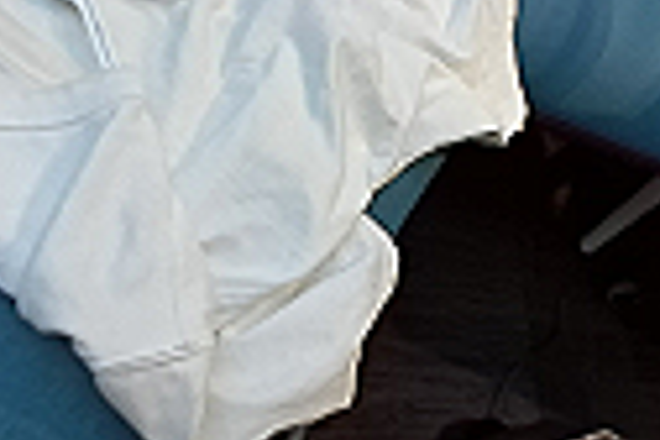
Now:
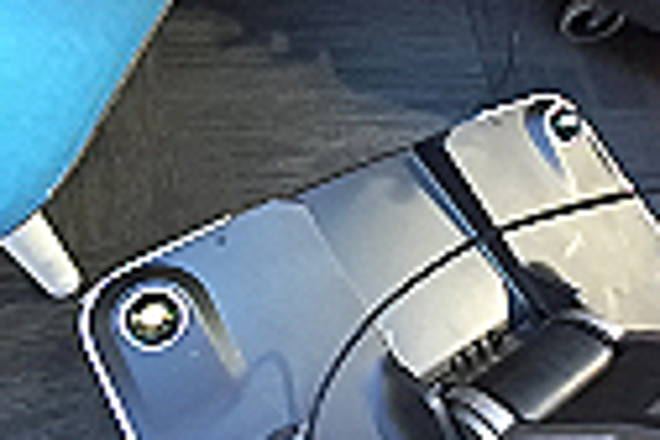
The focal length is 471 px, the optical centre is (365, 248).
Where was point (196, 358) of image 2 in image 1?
out of view
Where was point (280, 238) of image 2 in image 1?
out of view
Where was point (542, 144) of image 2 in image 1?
out of view
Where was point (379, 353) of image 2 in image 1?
out of view
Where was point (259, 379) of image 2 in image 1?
out of view
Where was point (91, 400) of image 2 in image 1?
out of view
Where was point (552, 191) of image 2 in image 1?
out of view
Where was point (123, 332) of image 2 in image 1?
out of view
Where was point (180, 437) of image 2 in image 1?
out of view
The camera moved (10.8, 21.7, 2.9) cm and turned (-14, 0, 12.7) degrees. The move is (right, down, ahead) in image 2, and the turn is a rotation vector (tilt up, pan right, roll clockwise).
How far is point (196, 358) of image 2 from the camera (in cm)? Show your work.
Same point in image 1: out of view, so can't triangulate
Depth by eye ≈ 39.5 cm
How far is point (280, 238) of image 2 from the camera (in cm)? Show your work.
Same point in image 1: out of view, so can't triangulate
Depth by eye ≈ 46.0 cm
